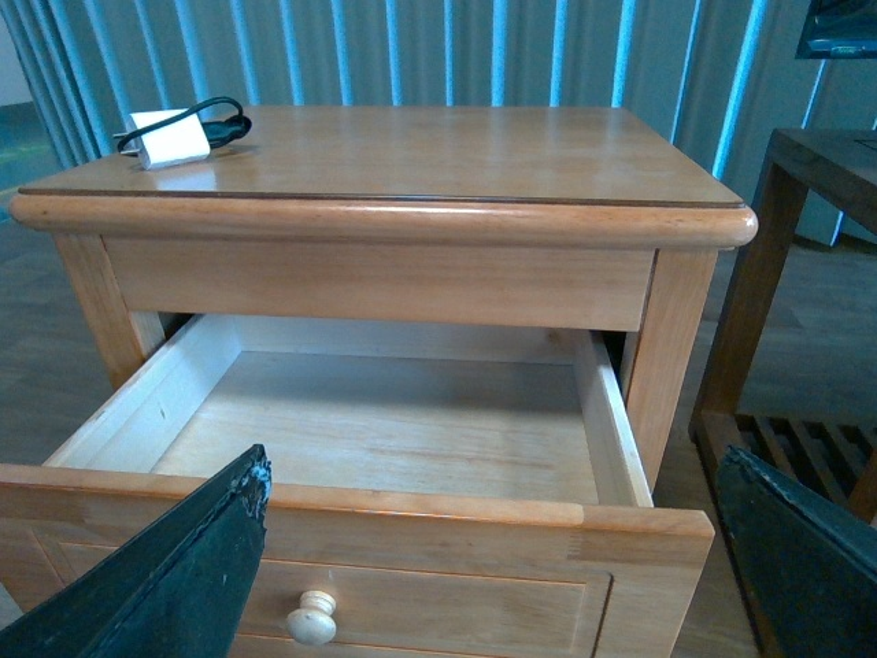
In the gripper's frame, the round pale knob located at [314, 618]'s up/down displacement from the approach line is 18.1 cm down.
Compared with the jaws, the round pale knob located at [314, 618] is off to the left.
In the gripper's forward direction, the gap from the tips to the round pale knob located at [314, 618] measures 8.3 cm.
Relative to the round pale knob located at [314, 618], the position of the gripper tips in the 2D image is higher.
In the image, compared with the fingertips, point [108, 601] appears lower.
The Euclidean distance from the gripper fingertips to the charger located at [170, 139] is 39.3 cm.
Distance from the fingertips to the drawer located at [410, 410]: 37.1 cm.
